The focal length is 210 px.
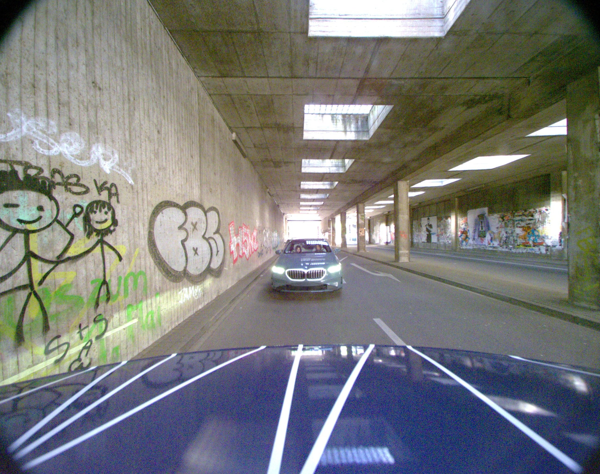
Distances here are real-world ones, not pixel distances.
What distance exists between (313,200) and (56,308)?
1785 cm

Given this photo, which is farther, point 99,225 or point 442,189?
point 442,189

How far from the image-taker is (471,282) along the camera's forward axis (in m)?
6.58

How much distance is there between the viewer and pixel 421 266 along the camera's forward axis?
32.3 ft

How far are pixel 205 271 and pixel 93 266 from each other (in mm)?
2540

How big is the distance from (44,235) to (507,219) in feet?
63.6

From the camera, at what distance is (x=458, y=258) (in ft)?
45.8

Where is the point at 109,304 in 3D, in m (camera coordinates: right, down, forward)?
(-2.14, 0.72, 2.35)

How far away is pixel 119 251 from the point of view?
2512 millimetres

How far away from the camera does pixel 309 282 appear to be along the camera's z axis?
16.2ft

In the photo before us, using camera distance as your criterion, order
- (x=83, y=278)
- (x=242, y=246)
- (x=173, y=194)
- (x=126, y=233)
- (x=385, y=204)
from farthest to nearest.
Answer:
1. (x=385, y=204)
2. (x=242, y=246)
3. (x=173, y=194)
4. (x=126, y=233)
5. (x=83, y=278)

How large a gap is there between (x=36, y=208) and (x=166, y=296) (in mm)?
1993

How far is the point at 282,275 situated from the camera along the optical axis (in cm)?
519

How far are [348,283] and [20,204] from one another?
7.16 m

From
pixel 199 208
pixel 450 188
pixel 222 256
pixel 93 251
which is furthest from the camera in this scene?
pixel 450 188

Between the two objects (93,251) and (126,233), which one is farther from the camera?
(126,233)

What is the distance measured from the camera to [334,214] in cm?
2894

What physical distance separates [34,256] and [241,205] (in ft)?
21.0

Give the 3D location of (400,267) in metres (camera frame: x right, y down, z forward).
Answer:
(4.58, 1.29, 9.71)

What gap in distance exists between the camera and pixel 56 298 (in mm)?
1846

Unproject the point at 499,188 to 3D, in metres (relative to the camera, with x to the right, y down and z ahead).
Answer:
(13.05, -3.34, 13.86)

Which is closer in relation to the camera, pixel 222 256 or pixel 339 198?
pixel 222 256

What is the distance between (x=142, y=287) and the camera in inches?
112
